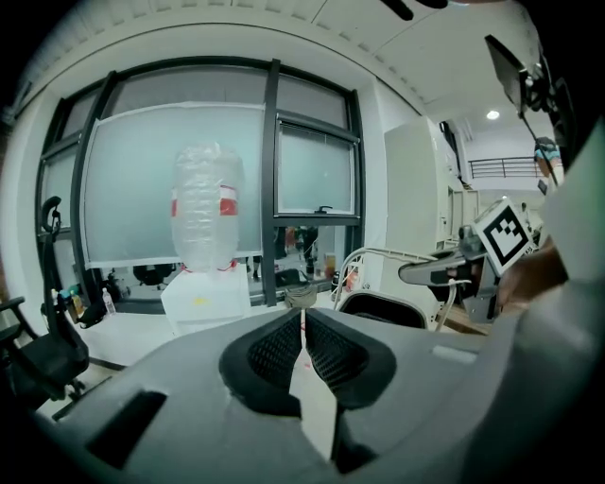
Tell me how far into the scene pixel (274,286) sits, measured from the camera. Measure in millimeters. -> 1055 mm
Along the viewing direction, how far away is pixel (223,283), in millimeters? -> 437 mm
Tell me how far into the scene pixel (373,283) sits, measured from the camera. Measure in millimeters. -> 1217 mm
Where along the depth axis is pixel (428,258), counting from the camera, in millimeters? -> 173 mm
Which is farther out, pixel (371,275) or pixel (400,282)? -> Pixel (371,275)
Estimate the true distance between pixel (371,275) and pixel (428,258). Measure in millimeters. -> 1187 mm
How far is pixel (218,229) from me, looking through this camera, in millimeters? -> 427 mm
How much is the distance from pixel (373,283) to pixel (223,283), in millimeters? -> 1242 mm
